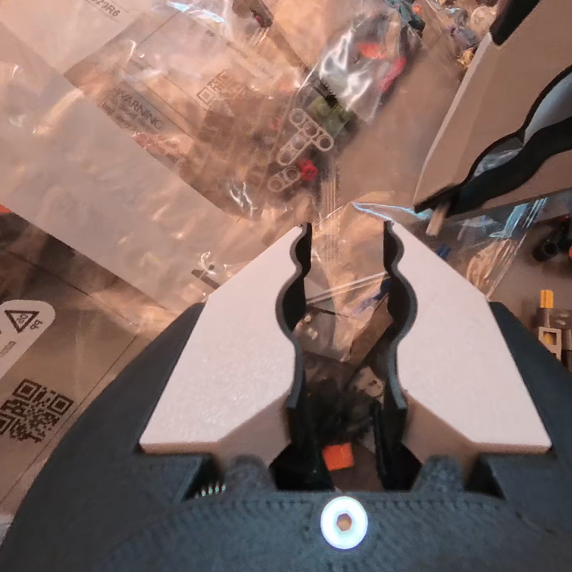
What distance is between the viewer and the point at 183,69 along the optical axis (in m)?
0.147

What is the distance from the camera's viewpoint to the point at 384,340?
0.151m

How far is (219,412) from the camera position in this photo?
72 millimetres

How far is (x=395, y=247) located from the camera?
11.3cm

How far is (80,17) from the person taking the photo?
15.1 cm

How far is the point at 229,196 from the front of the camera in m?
0.152

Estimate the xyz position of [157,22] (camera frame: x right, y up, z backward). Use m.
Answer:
(-0.048, 0.103, -0.149)

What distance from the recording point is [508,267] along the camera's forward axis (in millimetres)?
150

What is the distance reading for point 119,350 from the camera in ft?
0.516

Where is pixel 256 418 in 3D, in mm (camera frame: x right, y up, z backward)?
(-4, -23, -70)

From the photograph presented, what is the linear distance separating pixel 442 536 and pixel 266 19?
17.4cm

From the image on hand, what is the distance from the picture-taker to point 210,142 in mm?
149

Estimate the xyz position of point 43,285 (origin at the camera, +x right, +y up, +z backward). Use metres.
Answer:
(-0.091, 0.001, -0.163)
